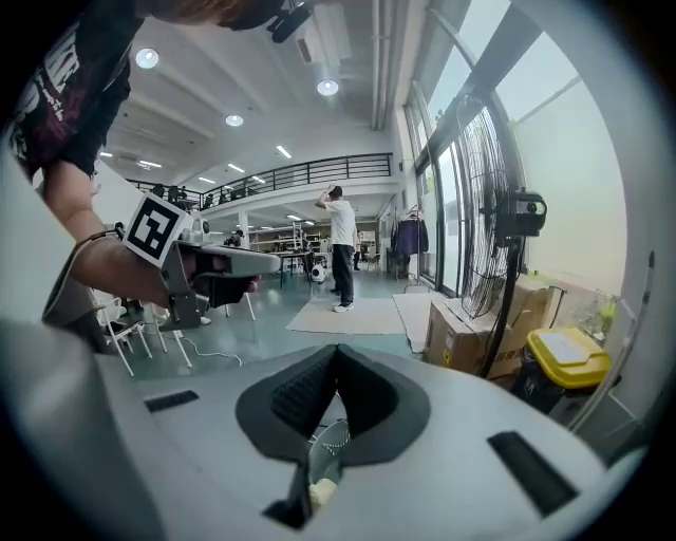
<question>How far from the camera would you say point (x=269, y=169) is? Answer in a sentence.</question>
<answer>The depth is 4.64 m.</answer>
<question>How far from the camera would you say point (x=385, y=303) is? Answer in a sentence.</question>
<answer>The depth is 2.25 m.</answer>
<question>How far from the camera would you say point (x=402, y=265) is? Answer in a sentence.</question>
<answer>The depth is 3.69 m.</answer>
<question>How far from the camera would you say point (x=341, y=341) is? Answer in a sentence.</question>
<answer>The depth is 1.43 m.</answer>
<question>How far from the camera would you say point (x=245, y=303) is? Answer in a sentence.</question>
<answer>The depth is 2.48 m.</answer>
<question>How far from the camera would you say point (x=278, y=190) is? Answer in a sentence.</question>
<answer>The depth is 4.54 m.</answer>
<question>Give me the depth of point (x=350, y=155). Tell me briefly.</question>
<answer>About 4.12 m from the camera.</answer>
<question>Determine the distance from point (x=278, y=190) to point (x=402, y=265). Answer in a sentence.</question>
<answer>That's roughly 4.24 m.</answer>
